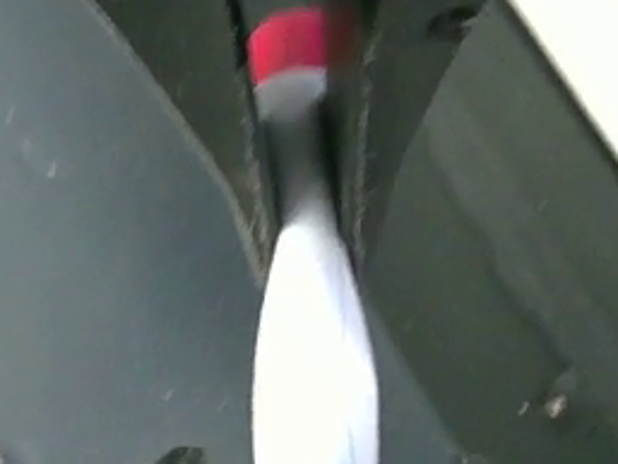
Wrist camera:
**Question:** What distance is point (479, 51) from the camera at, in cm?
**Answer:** 41.2 centimeters

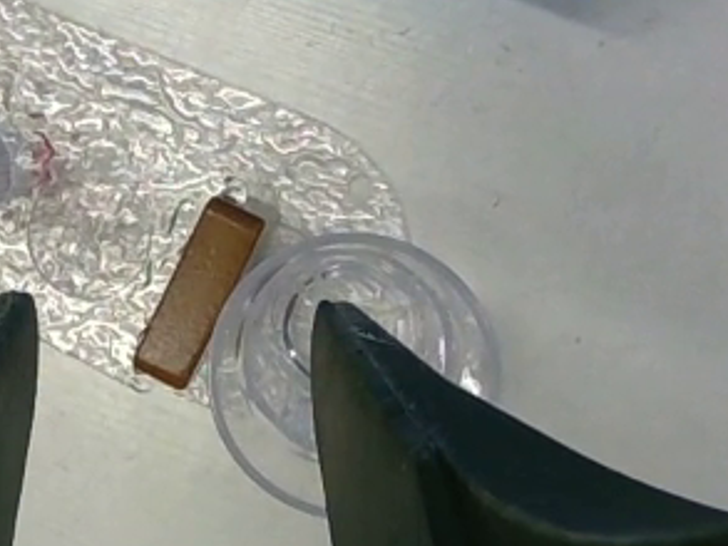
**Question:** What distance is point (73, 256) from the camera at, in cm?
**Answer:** 37.3 centimeters

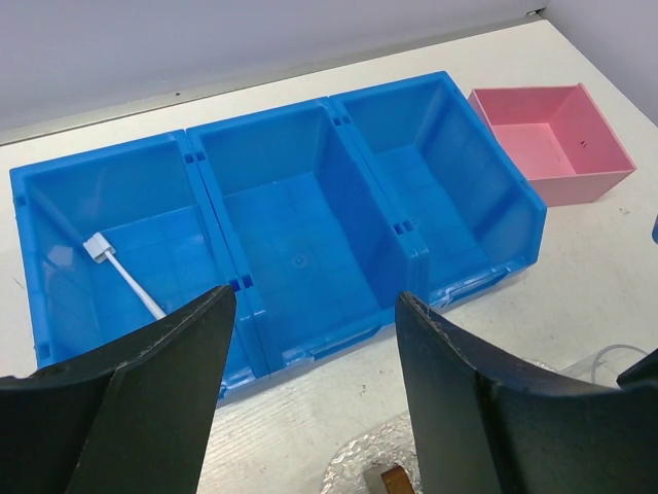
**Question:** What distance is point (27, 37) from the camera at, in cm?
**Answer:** 44.4 centimeters

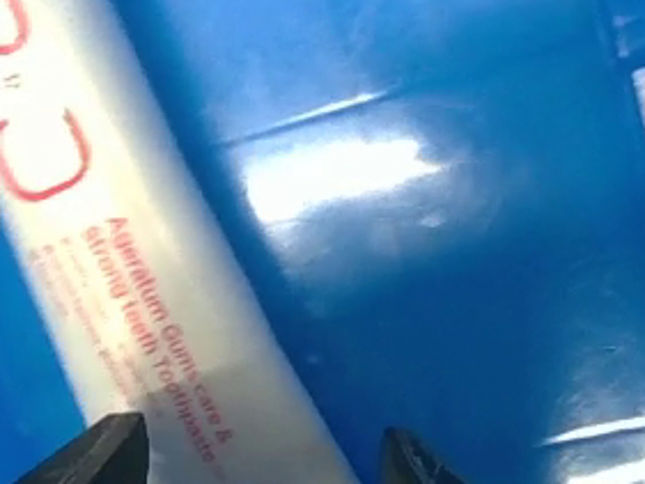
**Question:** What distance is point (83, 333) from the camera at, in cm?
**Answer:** 14.1 centimeters

